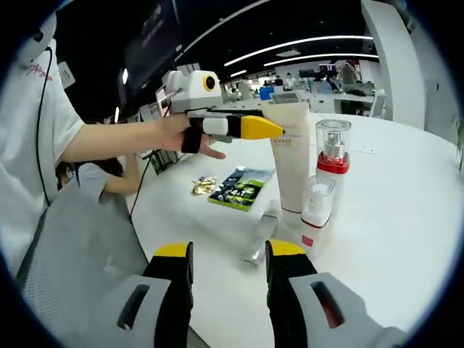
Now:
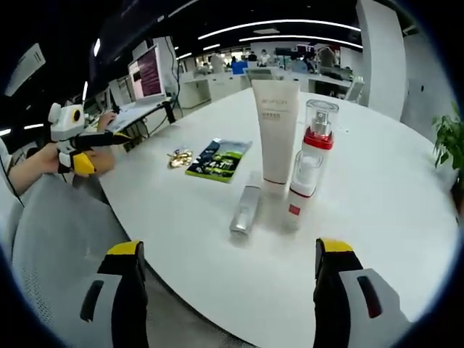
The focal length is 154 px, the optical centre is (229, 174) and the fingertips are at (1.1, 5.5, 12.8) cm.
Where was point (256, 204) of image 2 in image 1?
[271, 234]
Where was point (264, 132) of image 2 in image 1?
[278, 159]
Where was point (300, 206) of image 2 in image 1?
[313, 237]
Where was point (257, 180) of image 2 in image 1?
[276, 209]
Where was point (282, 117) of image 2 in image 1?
[293, 142]
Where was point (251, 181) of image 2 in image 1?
[269, 210]
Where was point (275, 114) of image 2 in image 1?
[286, 140]
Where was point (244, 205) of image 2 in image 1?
[258, 235]
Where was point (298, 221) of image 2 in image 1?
[311, 253]
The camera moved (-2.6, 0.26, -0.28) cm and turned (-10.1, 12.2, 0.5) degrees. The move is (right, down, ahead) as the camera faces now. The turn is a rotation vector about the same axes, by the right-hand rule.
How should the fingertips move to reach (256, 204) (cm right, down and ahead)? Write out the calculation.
Same point in image 1: (271, 234)
Lens distortion: too large to triangulate
Depth ≈ 22.8 cm
Right of the camera ≈ 4.2 cm
Down from the camera ≈ 4.4 cm
From the fingertips = (right, down, depth) - fingertips = (4.2, 4.4, 22.8) - (1.1, 5.5, 12.8) = (3.1, -1.1, 10.0) cm
Would the fingertips close on that exact spot? no
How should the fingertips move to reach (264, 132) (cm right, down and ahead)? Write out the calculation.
Same point in image 1: (278, 159)
Lens distortion: small
Without the rotation = (278, 159) rotated by (10.1, -12.2, -0.5) degrees = (244, 132)
Disparity in x = 244 - 264 = -20 px
Pixels from centre = 244 - 229 = 15 px
Depth = (focal length * move right - pixels from centre * move ahead) / disparity = (154 * (-2.6) - 15 * (-0.28)) / (-20) = (-400.4 - (-4.2)) / (-20) = -396.2 / (-20) = 19.8 cm
Right of the camera ≈ 4.8 cm
Down from the camera ≈ -5.7 cm
From the fingertips = (right, down, depth) - fingertips = (4.8, -5.7, 19.8) - (1.1, 5.5, 12.8) = (3.7, -11.2, 7.0) cm
Would the fingertips close on that exact spot? no
